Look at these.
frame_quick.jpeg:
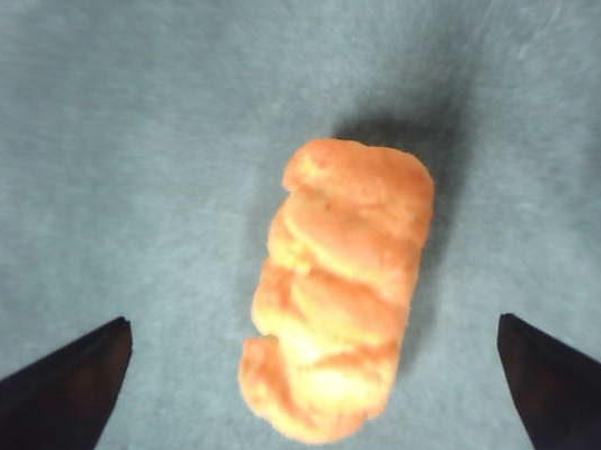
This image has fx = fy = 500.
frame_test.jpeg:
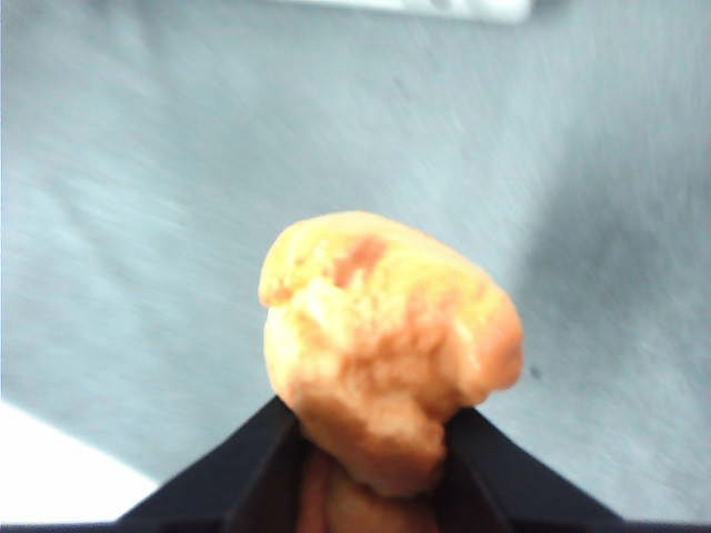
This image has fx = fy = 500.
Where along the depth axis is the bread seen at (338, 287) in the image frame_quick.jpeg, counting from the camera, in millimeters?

160 mm

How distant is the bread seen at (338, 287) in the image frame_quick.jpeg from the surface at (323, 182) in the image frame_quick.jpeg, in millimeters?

35 mm

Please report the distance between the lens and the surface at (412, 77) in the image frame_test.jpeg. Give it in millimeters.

284 mm

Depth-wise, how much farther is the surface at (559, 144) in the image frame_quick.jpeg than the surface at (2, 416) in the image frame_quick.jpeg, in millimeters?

96 mm

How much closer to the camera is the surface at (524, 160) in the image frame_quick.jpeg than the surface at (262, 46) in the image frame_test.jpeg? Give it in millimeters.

136 mm

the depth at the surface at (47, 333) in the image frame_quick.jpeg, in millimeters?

270 mm

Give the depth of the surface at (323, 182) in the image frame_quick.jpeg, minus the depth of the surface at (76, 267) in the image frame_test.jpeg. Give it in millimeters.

-175 mm

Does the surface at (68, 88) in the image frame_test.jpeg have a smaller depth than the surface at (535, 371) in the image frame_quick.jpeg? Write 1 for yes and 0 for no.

0

